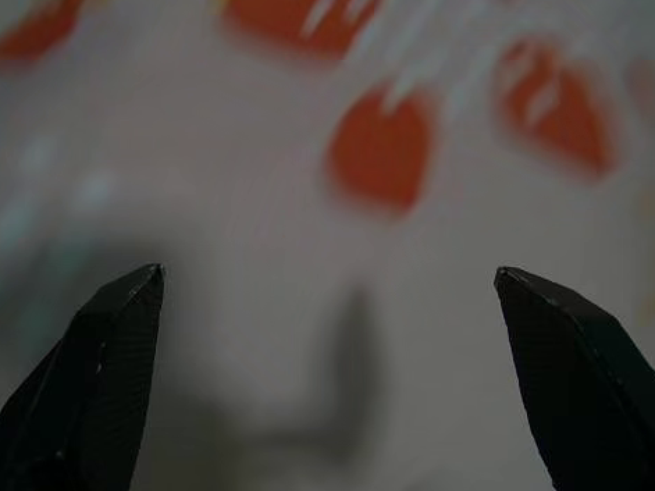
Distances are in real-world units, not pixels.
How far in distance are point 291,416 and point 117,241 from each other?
0.246ft

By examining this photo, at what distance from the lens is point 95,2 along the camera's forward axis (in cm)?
20.8

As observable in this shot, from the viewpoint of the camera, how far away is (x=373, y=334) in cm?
18.0

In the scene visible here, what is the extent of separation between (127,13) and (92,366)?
17.5cm

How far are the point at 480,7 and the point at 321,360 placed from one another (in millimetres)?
179

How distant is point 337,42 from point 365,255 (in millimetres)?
89

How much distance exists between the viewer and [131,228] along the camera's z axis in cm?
17.0

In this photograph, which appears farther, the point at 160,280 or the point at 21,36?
the point at 21,36

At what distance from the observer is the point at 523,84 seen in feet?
0.782

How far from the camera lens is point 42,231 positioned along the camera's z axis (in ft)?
0.542

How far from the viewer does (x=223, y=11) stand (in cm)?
21.0

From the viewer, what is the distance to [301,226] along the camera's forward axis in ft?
0.600

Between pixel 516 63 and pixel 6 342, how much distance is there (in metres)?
0.224

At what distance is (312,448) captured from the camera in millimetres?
168

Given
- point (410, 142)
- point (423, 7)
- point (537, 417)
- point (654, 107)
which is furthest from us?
point (654, 107)

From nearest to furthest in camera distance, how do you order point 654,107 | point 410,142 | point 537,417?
point 537,417, point 410,142, point 654,107

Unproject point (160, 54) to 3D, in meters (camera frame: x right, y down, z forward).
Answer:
(-0.062, -0.071, 0.198)

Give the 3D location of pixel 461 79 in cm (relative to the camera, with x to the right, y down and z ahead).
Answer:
(5.4, -6.8, 22.7)

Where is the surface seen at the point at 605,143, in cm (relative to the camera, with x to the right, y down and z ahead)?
(11.9, -4.4, 24.4)

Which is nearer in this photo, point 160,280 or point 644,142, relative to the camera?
point 160,280

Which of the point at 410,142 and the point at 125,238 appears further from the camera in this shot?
the point at 410,142

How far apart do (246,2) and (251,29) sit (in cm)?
1.5

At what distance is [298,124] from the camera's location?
19.6 centimetres
